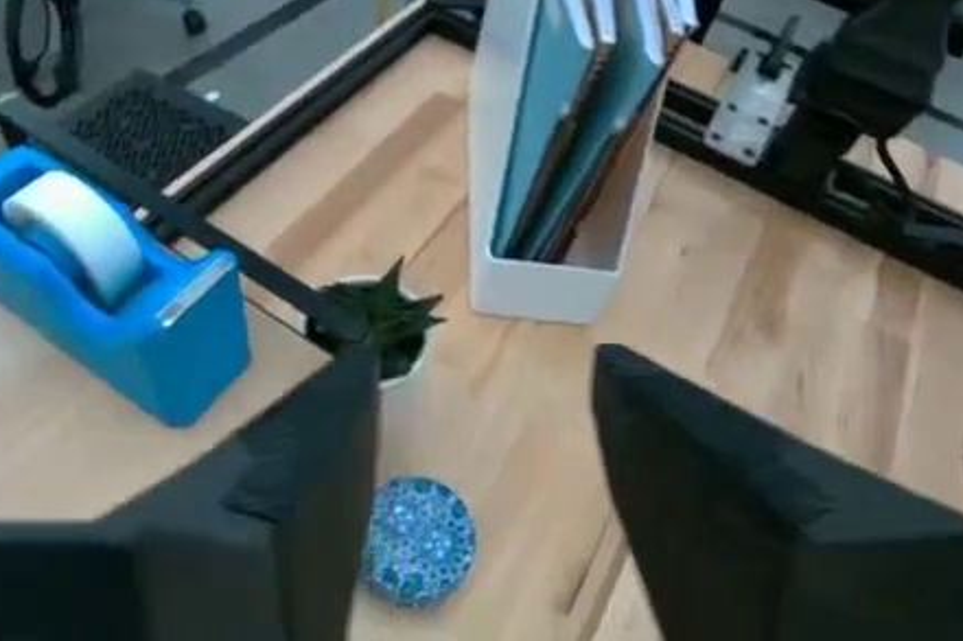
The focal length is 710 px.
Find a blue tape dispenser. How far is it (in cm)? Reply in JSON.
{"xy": [93, 281], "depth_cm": 25.4}
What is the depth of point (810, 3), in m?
0.82
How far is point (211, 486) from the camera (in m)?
0.06
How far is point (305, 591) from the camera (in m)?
0.06
